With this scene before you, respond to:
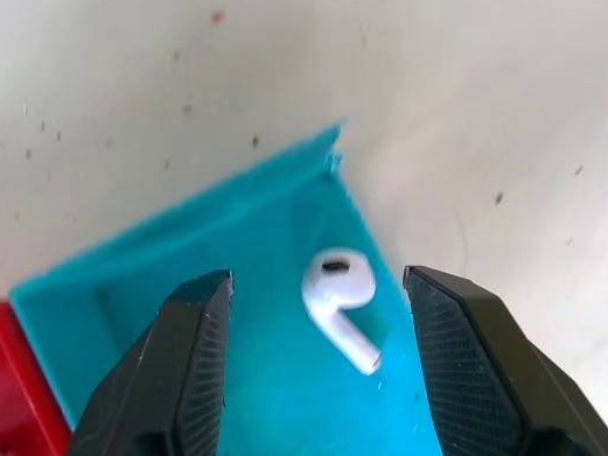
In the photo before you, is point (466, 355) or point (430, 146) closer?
point (466, 355)

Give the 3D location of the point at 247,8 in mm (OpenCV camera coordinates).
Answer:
(-17, -66, 142)

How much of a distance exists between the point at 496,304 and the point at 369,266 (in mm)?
55

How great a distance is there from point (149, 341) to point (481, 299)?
5.4 centimetres

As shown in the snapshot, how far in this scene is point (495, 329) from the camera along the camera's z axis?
7.0 centimetres

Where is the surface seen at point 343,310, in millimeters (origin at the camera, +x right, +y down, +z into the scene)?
(11, 23, 126)

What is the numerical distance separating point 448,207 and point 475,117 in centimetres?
2.9

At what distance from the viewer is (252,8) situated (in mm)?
142

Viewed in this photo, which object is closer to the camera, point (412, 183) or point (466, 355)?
point (466, 355)

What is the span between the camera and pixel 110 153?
0.14 meters

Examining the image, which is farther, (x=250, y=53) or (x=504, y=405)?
(x=250, y=53)

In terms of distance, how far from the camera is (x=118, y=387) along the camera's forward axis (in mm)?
63

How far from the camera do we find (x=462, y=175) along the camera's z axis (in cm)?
14.1

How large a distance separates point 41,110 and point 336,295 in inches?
4.17

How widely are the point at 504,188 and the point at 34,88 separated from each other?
147 mm

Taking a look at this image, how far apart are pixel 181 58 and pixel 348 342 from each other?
9.7 cm

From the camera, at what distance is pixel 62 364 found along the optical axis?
0.10 metres

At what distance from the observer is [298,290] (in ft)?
0.41

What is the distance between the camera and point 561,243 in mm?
141

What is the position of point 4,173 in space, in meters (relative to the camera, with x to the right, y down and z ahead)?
(-0.091, -0.017, 0.138)

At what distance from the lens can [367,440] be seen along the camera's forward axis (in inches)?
4.95
